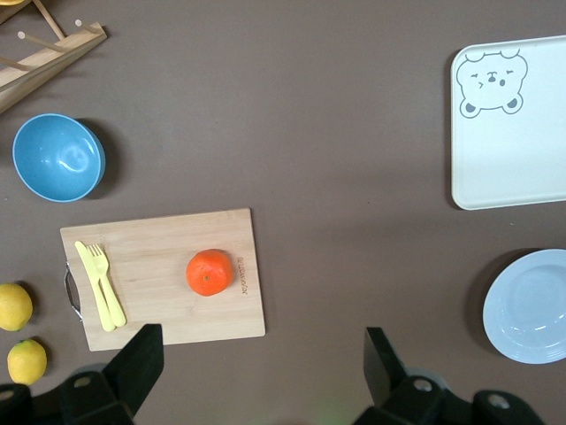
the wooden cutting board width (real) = 32.3cm
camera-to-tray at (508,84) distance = 55.9cm
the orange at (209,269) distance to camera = 54.1cm
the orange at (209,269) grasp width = 7.4cm
